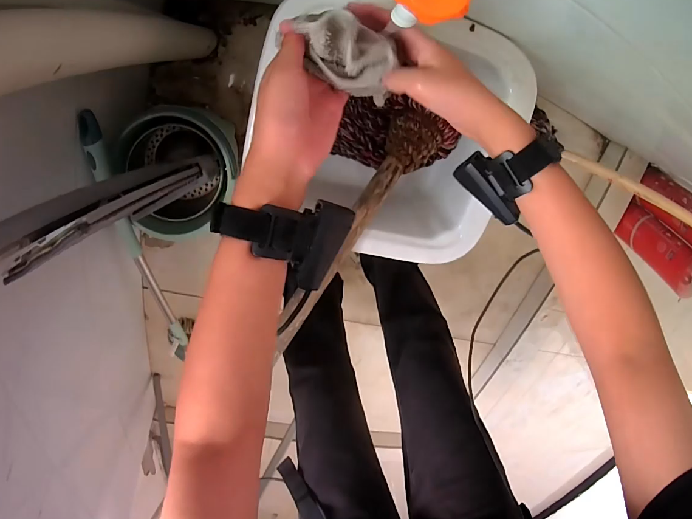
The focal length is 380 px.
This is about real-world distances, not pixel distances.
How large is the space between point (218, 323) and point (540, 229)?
249mm

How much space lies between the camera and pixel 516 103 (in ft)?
1.412

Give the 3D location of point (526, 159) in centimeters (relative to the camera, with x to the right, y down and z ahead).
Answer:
(13.2, -7.8, 25.0)

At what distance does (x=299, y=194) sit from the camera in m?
0.268

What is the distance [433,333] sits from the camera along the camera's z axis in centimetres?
53.8

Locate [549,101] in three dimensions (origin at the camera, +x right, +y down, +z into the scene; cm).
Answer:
(49.1, -40.9, 76.6)

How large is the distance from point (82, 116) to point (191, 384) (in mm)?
479

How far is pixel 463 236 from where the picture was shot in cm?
52.3

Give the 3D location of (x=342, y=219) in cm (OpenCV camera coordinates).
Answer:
(-0.3, -3.2, 29.8)

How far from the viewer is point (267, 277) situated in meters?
0.256

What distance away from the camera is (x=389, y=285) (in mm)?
745

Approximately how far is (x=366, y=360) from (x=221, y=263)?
957 millimetres

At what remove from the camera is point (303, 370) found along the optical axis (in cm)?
60.1

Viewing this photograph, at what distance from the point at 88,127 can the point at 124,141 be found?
10.1 cm

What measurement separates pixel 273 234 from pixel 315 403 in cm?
38.0

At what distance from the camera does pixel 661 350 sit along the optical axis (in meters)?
0.194

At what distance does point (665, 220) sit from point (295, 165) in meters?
1.008

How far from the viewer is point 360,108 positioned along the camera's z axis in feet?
1.694
